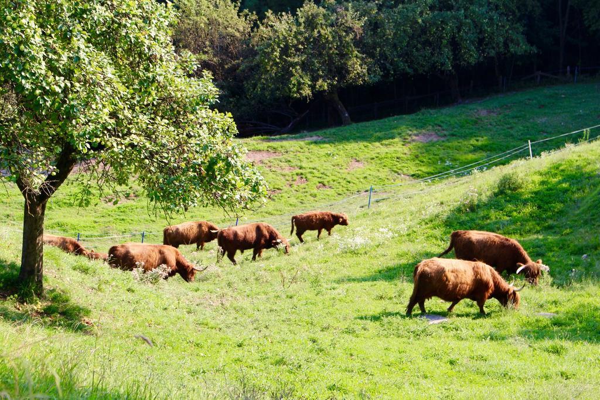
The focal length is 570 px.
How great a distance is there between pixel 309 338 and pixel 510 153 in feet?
101

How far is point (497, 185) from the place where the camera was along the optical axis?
22328mm

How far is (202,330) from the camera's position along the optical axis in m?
12.2

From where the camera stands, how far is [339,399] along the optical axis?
27.0 feet

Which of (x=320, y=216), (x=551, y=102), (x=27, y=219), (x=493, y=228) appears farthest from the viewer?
(x=551, y=102)

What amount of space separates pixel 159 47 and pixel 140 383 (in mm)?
8577

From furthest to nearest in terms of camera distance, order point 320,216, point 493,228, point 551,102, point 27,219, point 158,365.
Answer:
point 551,102
point 320,216
point 493,228
point 27,219
point 158,365

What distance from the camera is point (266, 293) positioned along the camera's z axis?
52.7ft

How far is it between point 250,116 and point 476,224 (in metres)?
36.8

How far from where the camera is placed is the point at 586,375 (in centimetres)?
888

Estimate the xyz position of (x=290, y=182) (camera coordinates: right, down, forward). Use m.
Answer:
(-0.62, -1.13, 36.78)

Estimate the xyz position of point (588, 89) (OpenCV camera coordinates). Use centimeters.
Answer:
(2533, -972, 5041)

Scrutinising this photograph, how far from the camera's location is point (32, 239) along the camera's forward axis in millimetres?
12172

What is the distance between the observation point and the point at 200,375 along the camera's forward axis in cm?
902

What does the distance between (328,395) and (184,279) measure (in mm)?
10672

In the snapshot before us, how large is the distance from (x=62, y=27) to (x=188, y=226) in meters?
16.2

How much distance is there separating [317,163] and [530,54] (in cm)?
3015

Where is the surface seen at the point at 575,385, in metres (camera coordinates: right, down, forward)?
(4.03, 2.72, 8.41)

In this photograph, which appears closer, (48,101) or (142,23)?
(48,101)

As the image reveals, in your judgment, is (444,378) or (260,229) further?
(260,229)

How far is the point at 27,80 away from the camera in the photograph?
9625mm

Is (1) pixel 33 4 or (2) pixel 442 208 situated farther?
(2) pixel 442 208

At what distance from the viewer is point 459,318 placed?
1266cm
